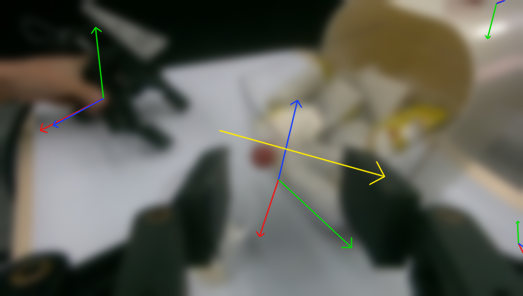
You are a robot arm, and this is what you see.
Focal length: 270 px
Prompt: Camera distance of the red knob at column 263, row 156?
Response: ~18.4 centimeters.

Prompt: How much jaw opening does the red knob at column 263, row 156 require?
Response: ~1.7 centimeters.

